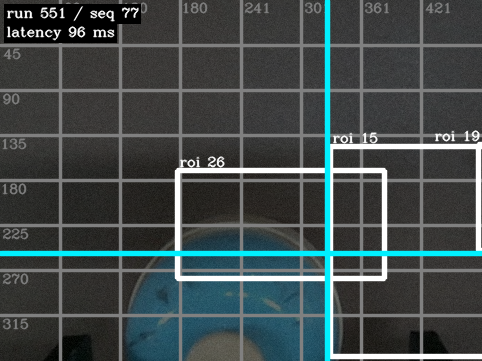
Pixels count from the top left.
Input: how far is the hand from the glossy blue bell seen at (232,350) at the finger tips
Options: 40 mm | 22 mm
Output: 40 mm
